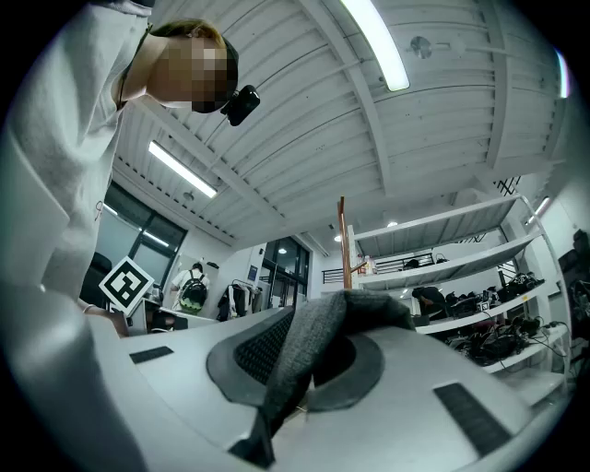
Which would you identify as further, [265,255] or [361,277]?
[265,255]

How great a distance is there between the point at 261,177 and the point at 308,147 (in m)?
0.861

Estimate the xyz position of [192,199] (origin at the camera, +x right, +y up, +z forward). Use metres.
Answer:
(-1.755, 0.650, 1.941)

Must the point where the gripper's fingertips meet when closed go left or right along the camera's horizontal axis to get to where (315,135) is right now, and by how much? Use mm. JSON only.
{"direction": "right", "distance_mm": 215}

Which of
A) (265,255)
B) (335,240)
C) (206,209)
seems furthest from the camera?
(335,240)

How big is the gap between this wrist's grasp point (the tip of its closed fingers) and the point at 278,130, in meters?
1.882

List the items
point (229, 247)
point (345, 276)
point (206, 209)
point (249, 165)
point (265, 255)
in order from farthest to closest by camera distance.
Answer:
point (265, 255) > point (229, 247) > point (206, 209) > point (249, 165) > point (345, 276)

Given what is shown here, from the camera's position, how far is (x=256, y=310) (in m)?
3.441

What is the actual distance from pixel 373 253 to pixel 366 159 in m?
1.224

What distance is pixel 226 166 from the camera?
1.811 meters

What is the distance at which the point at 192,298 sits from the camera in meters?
1.522

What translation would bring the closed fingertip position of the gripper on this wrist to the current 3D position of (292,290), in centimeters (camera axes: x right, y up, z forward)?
(-23.2, -225.5, 583.4)

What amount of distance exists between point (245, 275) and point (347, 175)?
365.0cm

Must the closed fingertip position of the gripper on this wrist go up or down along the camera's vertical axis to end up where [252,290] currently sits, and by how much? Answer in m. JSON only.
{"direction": "down", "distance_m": 1.385}

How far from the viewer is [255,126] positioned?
4.497 ft

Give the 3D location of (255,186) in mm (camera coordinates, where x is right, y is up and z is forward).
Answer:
(-700, 862, 2174)

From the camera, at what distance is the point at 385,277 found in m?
0.987

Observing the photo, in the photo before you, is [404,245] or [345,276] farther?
[404,245]

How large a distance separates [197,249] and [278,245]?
3421 mm

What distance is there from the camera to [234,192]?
230.7 centimetres

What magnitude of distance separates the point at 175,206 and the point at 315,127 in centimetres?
336.6

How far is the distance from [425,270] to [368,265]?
46.4cm

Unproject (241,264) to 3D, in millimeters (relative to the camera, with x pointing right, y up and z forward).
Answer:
(-1675, -748, 3889)

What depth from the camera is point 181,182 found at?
6.958 feet

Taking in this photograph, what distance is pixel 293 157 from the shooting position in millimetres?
1700

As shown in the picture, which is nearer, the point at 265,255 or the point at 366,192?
the point at 366,192

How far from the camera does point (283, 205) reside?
2516 millimetres
